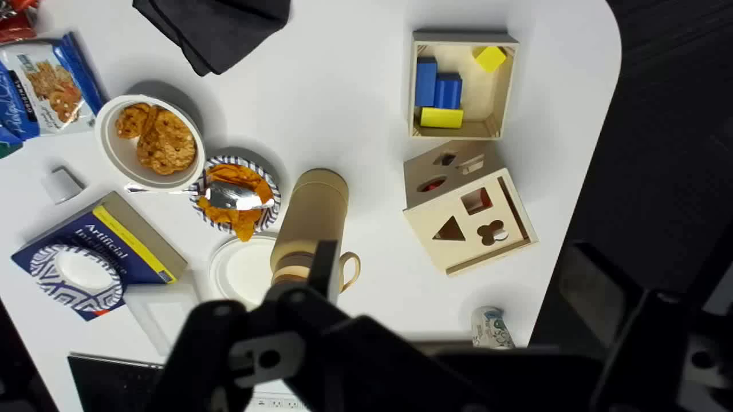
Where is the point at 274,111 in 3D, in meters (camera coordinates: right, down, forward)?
(-0.145, -0.147, 0.647)

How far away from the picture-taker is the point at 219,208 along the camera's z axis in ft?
2.301

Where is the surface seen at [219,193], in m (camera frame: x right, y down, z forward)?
(-0.246, -0.022, 0.690)

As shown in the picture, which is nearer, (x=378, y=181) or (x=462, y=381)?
(x=462, y=381)

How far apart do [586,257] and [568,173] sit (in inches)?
23.88

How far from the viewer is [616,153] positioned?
1.507 meters

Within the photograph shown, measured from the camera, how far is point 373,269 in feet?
2.694

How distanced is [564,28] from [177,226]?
0.700 meters

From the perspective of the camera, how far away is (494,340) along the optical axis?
2.534ft

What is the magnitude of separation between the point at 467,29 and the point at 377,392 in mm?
579

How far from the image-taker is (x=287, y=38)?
586 mm

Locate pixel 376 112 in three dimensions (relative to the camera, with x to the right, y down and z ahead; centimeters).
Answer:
(1.2, -14.5, 64.1)

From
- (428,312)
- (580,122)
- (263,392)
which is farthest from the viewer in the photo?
(263,392)

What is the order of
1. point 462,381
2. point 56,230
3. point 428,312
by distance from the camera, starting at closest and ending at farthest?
1. point 462,381
2. point 56,230
3. point 428,312

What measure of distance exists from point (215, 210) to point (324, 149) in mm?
213

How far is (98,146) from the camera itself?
0.674 meters

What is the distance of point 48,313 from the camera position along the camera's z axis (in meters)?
0.897

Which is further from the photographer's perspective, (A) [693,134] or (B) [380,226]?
(A) [693,134]

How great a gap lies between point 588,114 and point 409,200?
30.7 cm

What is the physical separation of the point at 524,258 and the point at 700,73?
1087mm

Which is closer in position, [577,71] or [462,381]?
[462,381]

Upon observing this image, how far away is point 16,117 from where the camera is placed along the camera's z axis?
62.1cm

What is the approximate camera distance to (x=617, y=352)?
0.286 feet
